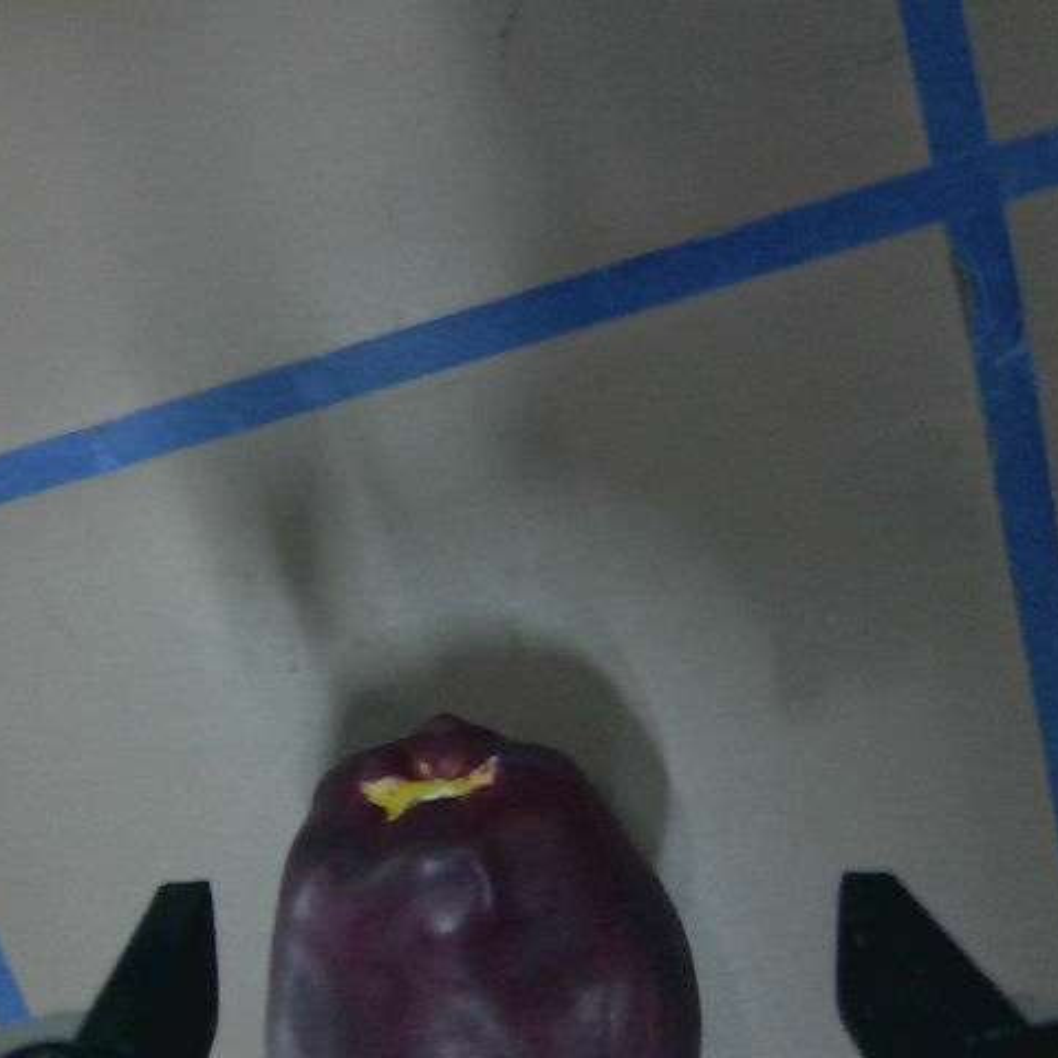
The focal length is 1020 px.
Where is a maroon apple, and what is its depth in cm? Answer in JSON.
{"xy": [470, 909], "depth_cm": 16.3}
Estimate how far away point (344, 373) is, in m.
0.195
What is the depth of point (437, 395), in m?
0.194
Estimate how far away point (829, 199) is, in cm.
18.0
